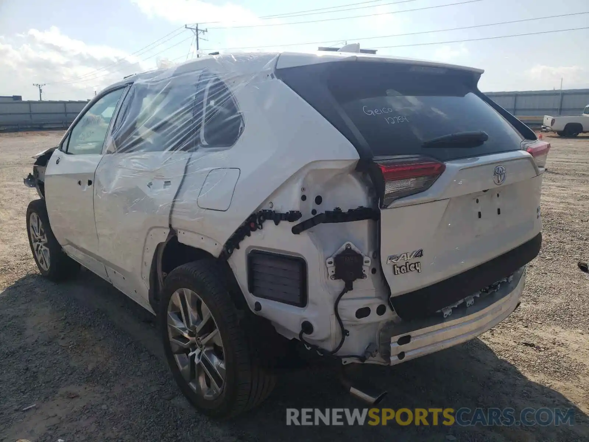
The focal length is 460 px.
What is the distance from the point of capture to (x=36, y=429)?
2623mm

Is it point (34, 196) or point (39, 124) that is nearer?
point (34, 196)

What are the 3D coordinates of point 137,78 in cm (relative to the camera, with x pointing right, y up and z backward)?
(-122, 111, -360)

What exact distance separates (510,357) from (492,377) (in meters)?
0.33

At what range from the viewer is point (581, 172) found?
1138 centimetres

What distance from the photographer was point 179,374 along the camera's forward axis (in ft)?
9.34

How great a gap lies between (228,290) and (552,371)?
2.24 m

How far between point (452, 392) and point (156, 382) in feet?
6.23

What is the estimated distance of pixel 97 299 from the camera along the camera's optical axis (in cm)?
441

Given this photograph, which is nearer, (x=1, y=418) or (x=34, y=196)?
(x=1, y=418)

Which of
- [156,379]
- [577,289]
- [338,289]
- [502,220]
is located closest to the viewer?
[338,289]

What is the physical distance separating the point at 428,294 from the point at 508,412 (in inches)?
42.1

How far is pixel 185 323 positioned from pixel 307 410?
884 millimetres

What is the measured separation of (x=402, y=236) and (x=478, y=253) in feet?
1.93

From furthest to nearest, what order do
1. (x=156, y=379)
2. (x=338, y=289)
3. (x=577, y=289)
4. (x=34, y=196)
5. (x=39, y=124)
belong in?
(x=39, y=124) > (x=34, y=196) > (x=577, y=289) > (x=156, y=379) > (x=338, y=289)

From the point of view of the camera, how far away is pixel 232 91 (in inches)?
103

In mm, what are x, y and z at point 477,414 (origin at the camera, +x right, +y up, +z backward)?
(1062, -1120, -2678)

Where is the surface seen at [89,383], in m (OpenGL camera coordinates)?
(-1.35, -1.07, -3.04)

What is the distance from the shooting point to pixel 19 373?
3.18 meters

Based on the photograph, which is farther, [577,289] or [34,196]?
[34,196]

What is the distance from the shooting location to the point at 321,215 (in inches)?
80.4

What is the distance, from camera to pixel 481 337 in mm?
3529

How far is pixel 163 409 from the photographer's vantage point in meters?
2.77
